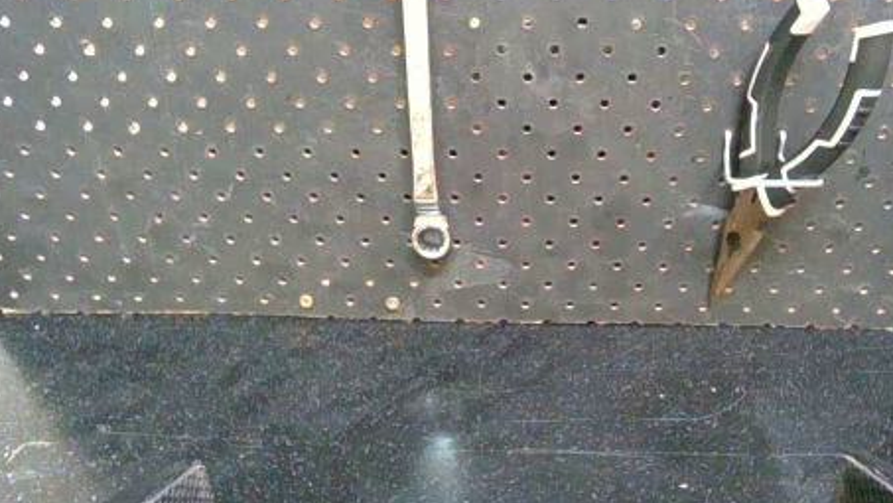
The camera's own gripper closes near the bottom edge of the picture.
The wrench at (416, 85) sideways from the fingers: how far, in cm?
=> 6.0 cm left.
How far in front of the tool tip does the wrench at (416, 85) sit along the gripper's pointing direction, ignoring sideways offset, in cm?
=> 24.6 cm.
